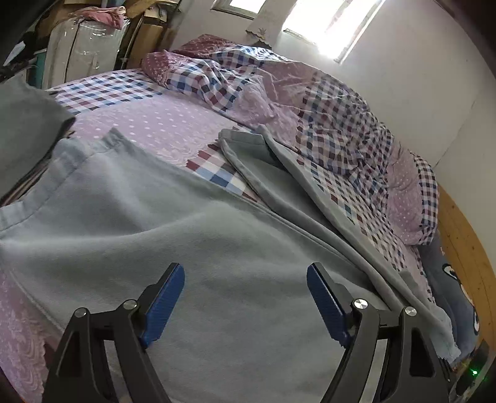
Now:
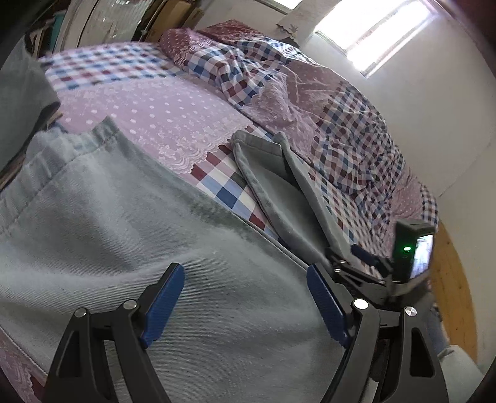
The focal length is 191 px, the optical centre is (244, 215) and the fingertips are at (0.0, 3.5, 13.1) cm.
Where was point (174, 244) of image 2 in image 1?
[176, 212]
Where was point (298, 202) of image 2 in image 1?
[288, 183]
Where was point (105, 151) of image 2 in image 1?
[115, 152]
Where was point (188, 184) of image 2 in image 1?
[185, 171]
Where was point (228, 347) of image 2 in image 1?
[230, 291]
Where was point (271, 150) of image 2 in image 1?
[254, 141]
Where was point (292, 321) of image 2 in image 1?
[290, 274]
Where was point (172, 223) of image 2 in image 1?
[174, 198]
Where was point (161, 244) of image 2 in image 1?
[166, 212]
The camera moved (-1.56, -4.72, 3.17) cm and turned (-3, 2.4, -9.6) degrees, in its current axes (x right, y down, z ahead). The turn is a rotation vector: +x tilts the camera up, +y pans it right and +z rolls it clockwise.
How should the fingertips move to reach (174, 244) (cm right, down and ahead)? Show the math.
In image 1: (176, 212)
Lens distortion: small
Without the rotation = (176, 212) rotated by (3, -2.4, 9.6) degrees = (169, 190)
Disparity in y = 190 - 244 = -54 px
Pixels from centre = 190 - 215 = -25 px
Depth = (focal length * move down - pixels from centre * move ahead) / disparity = (191 * (-4.72) - (-25) * 3.17) / (-54) = (-901.52 - (-79.25)) / (-54) = -822.27 / (-54) = 15.2 cm
Right of the camera: about -5.9 cm
Down from the camera: about 2.5 cm
Offset = (right, down, depth) - fingertips = (-5.9, 2.5, 15.2) - (0.0, 3.5, 13.1) = (-5.9, -1.0, 2.1) cm
Between the fingers? no
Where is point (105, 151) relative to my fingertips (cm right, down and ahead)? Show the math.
In image 1: (115, 152)
Lens distortion: too large to triangulate
Estimated depth: about 12.5 cm
Right of the camera: about -11.9 cm
Down from the camera: about -5.5 cm
Offset = (right, down, depth) - fingertips = (-11.9, -5.5, 12.5) - (0.0, 3.5, 13.1) = (-11.9, -9.0, -0.6) cm
Between the fingers? no
